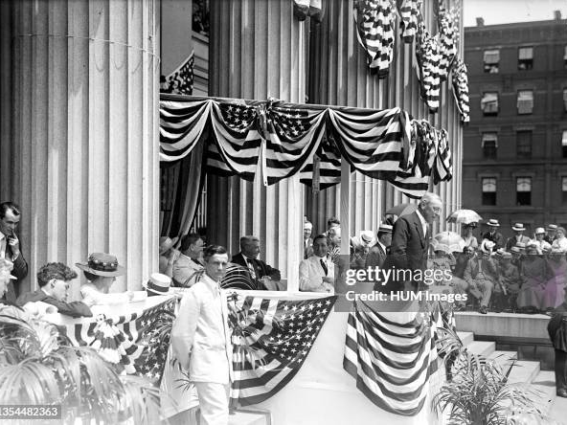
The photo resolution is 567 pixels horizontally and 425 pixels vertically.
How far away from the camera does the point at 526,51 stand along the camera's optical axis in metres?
53.2

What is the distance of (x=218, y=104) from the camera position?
9.49 m

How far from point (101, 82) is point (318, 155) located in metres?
4.28

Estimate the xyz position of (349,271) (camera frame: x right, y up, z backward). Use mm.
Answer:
(762, -684, -8307)

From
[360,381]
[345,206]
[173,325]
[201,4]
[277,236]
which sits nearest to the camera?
[173,325]

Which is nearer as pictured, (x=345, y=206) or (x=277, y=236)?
(x=345, y=206)

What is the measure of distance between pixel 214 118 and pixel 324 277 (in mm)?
2651

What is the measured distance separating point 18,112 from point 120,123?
3.42 ft

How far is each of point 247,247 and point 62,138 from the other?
3.12m

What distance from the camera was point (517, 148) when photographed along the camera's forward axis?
52.8 metres

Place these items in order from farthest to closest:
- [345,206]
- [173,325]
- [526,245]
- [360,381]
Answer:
1. [526,245]
2. [345,206]
3. [360,381]
4. [173,325]

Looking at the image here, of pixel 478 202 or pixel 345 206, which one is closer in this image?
pixel 345 206

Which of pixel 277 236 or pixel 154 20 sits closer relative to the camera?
pixel 154 20

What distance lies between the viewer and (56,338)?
4.36 meters

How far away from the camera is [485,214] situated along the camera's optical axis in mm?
52947

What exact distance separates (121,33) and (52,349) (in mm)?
4491

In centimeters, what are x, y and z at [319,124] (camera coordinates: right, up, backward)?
(47, 115, -942)

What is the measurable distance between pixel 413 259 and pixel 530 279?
24.4 ft

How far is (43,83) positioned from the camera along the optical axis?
7407 mm

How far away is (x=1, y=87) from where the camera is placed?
25.2 ft

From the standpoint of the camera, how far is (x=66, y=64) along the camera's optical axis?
7.41 m

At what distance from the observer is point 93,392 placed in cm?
403

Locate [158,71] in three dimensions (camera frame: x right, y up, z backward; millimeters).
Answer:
(-1459, 1649, -8348)
